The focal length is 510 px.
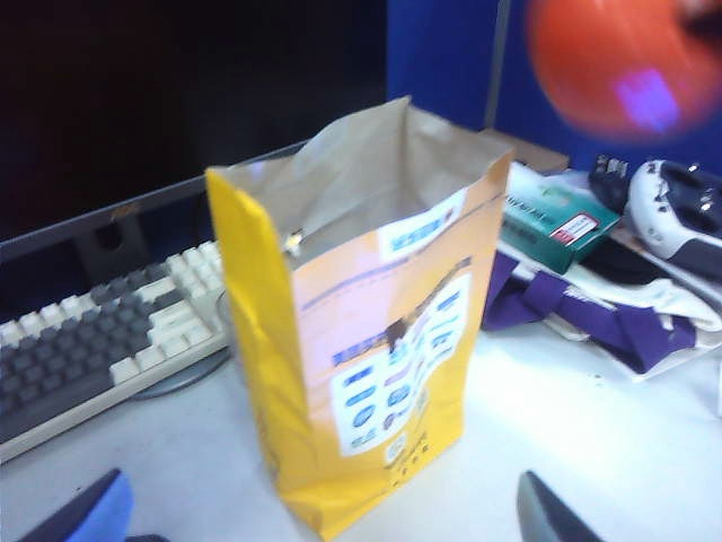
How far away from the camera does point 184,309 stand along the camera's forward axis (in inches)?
20.67

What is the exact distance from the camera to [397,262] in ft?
0.789

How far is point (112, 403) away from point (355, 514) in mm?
245

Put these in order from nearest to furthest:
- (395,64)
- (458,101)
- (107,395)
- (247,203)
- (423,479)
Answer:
(247,203), (423,479), (107,395), (395,64), (458,101)

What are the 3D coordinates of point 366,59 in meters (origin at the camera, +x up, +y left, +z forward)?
(0.217, 0.005, 0.523)

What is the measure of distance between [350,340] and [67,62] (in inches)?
11.32

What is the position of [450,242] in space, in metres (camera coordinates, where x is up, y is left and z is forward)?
(0.016, -0.042, 0.268)

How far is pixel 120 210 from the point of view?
0.428m

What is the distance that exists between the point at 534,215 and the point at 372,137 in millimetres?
288

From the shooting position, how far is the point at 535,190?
0.583m

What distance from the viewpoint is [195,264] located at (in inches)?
22.37

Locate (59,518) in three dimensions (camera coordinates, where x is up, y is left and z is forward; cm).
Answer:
(-3.8, 4.8, 8.0)

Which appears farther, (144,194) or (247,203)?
(144,194)

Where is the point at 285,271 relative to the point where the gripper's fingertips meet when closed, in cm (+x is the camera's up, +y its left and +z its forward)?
(3.8, 2.6, 11.9)

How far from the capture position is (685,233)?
54.1cm

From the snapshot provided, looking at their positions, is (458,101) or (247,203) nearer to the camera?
(247,203)

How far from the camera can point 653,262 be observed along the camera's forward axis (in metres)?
0.561

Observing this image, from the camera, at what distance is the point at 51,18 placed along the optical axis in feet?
1.107

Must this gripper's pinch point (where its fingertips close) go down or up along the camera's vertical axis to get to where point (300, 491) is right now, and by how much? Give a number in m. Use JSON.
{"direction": "down", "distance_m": 0.113}

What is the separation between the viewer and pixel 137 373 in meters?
0.470

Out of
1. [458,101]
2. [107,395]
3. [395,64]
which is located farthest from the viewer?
[458,101]

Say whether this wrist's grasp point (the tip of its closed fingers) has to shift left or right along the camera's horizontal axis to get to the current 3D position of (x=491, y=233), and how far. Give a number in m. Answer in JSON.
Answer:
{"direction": "right", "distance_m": 0.080}

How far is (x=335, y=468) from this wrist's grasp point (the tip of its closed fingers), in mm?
247

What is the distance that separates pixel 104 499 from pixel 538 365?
483 mm

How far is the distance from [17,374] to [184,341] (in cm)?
14.2

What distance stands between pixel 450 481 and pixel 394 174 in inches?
9.97

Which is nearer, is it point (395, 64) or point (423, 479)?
point (423, 479)
